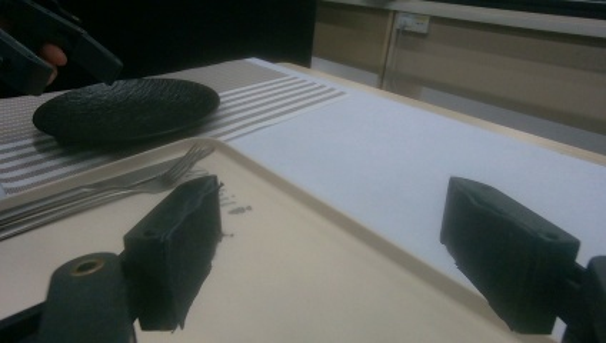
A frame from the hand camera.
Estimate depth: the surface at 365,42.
1.519 meters
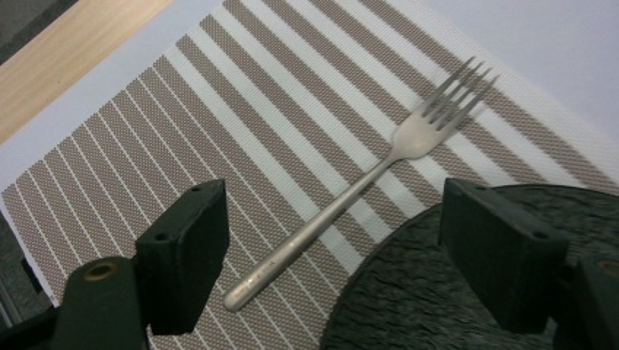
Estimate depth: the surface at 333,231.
0.185 meters
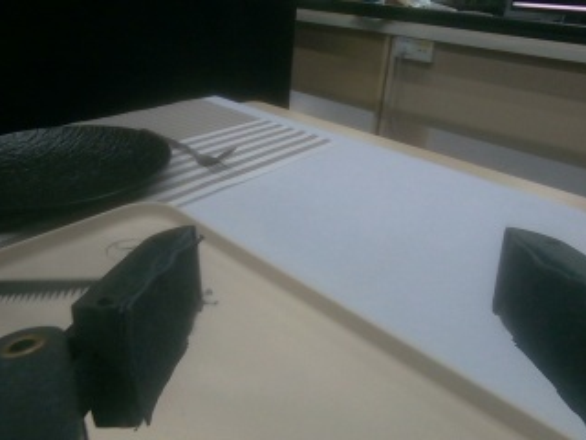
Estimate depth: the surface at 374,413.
0.200 meters
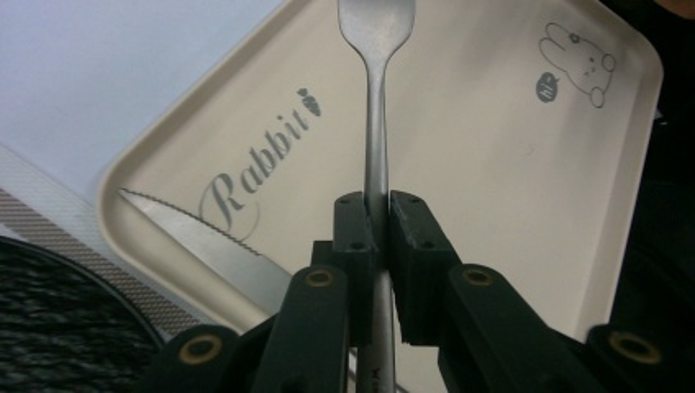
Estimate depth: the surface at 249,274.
0.174 meters
